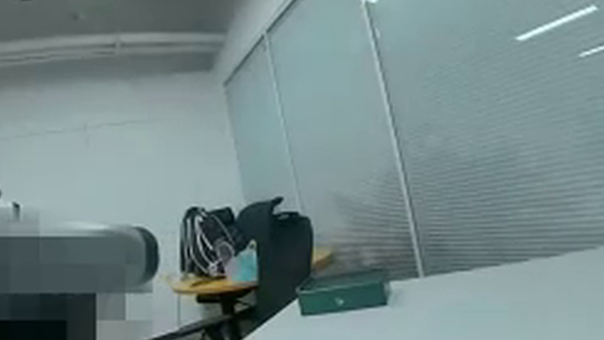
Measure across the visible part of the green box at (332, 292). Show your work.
Real size ~ 24.1 cm
Opposite edges: (298, 297), (389, 286)
Apparent size = sqrt((389 - 298)**2 + (297 - 286)**2) = 92 px
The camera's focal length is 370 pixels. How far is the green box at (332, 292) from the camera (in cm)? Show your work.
Depth = focal length * real size / apparent size = 370 * 24.1 / 92 = 96.9 cm
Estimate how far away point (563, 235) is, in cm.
113.2
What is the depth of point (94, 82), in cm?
266.0
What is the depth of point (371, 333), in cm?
76.6
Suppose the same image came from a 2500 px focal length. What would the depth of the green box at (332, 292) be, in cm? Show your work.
Depth = focal length * real size / apparent size = 2500 * 24.1 / 92 = 654.9 cm
